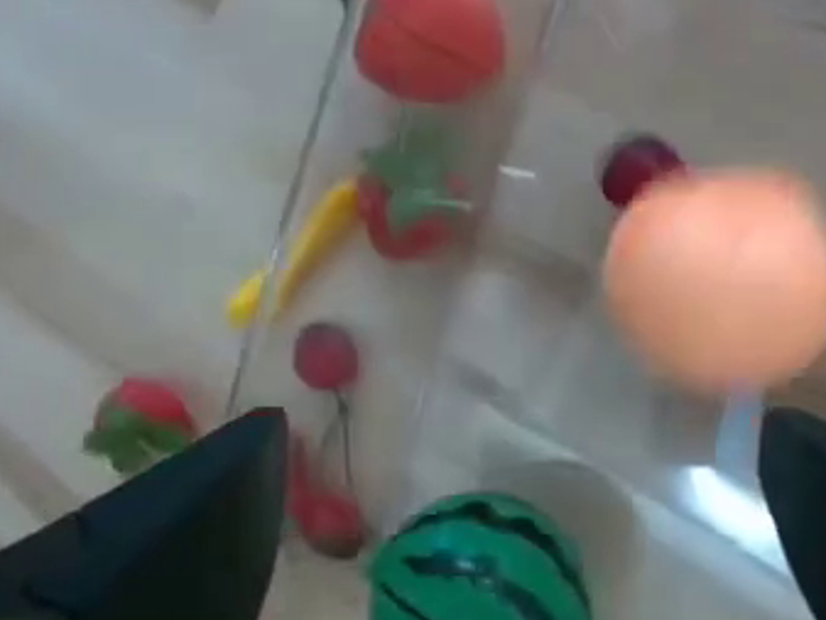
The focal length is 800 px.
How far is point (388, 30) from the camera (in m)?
0.23
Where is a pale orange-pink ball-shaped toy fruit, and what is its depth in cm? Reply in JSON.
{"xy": [724, 275], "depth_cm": 18.0}
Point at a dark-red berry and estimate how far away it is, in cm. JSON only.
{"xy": [643, 170], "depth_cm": 21.3}
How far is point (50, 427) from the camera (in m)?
0.33
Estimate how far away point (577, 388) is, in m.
0.24
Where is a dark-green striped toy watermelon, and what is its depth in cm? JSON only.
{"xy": [476, 582], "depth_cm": 19.0}
